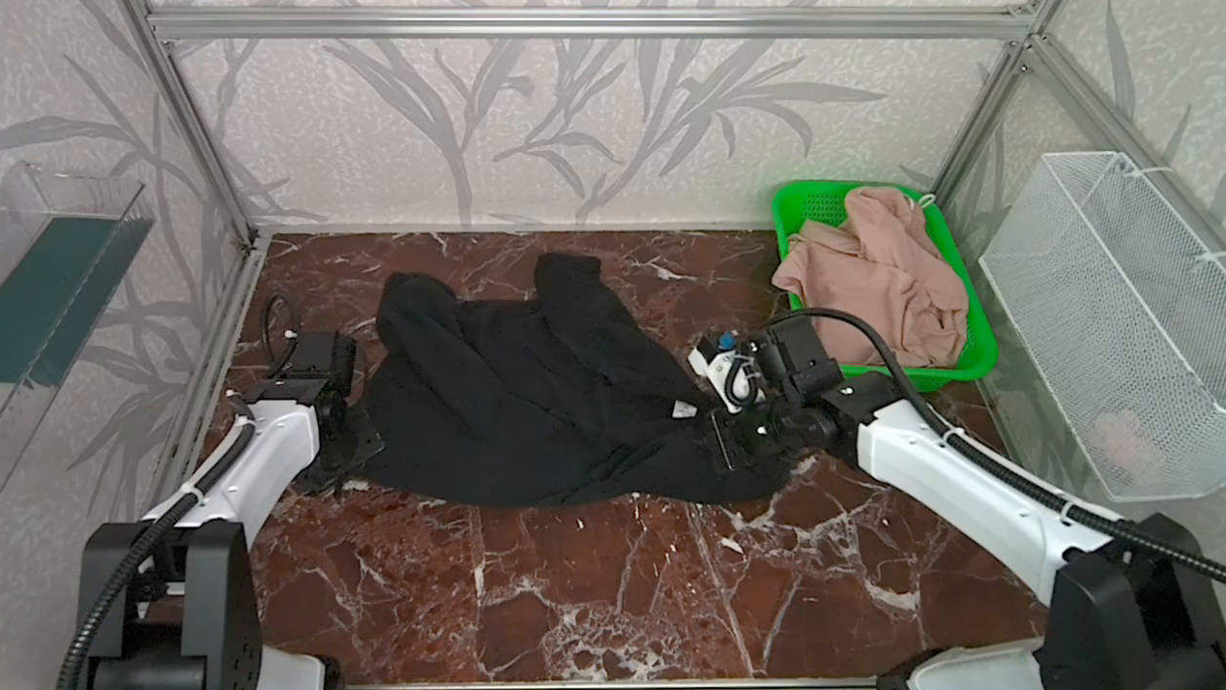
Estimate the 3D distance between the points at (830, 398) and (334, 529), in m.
0.628
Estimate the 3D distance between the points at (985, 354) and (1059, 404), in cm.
18.1
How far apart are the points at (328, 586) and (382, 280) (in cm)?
49.1
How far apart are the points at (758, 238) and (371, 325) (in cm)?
67.0
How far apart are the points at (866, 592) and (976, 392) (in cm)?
37.5
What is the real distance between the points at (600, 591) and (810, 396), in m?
0.387
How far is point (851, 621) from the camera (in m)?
0.834
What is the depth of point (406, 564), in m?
0.875
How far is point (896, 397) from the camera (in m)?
0.607
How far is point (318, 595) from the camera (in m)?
0.861
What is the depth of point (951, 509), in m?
0.534
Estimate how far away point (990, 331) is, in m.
0.989
